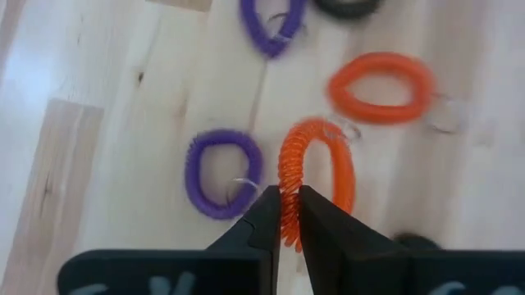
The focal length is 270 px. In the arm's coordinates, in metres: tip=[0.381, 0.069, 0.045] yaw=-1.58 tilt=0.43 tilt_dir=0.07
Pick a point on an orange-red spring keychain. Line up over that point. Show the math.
Orange-red spring keychain: at (316, 175)
Going straight down, the gripper lands at: (285, 185)
Gap right in the picture ≈ 0.018 m
Gap up in the picture ≈ 0.005 m
Picture right, in the arm's axes = (cos(yaw), sin(yaw)) = (cos(-1.58), sin(-1.58)) = (-0.009, -1.000)
Picture up, in the arm's axes = (-sin(yaw), cos(yaw)) = (1.000, -0.009)
Move = gap right × picture right + gap up × picture up = 0.018 × (-0.009, -1.000) + 0.005 × (1.000, -0.009) = (0.005, -0.018) m
Goal = tip + move = (0.381, 0.069) + (0.005, -0.018) = (0.386, 0.051) m
Distance to move = √(0.005² + (-0.018)²) = 0.019 m
Already lined up (within 0.02 m)? 0.019 < 0.02, so yes
